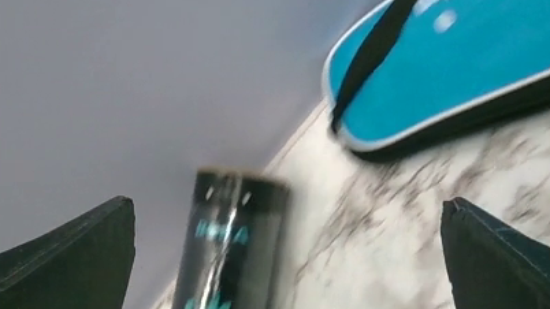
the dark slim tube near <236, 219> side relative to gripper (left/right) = left
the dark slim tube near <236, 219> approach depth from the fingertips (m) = 0.108
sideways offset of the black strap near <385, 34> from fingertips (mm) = right by 55
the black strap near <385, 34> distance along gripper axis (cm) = 19.9
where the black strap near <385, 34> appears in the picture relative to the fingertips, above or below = above
